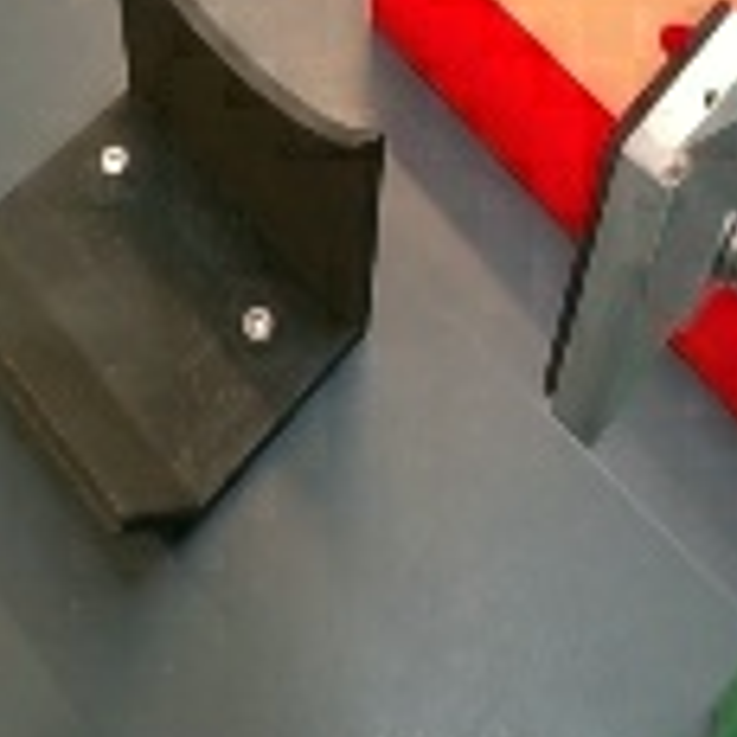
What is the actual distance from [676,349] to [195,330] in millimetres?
163

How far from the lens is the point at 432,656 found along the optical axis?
0.30m

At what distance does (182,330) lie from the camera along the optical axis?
33.0 cm

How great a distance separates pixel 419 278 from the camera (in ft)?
1.16

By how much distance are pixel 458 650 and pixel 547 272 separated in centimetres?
11.3

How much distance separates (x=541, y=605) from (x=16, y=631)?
0.16 m

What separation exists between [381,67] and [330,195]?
105 millimetres

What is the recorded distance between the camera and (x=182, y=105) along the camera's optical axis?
1.143 feet

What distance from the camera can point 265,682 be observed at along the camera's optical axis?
29.1 centimetres

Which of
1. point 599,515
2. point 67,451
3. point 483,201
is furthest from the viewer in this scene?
point 483,201

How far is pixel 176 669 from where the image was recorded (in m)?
0.29

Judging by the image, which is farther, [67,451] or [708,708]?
[708,708]

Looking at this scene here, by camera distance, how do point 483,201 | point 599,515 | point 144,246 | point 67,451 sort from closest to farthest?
point 67,451
point 599,515
point 144,246
point 483,201

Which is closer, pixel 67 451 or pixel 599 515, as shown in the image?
pixel 67 451

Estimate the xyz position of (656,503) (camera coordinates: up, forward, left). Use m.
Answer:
(-0.032, 0.324, -0.091)

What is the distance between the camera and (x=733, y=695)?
0.28 metres

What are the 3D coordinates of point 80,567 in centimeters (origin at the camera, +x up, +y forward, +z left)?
(-4.5, 30.1, 8.8)

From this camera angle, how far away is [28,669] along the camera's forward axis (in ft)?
0.94

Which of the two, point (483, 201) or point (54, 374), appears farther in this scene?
point (483, 201)

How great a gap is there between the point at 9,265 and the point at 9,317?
0.03m

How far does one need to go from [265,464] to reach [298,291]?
48 mm

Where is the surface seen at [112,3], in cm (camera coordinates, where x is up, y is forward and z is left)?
(11.3, 40.3, 10.6)

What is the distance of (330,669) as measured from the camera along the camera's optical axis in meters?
0.29
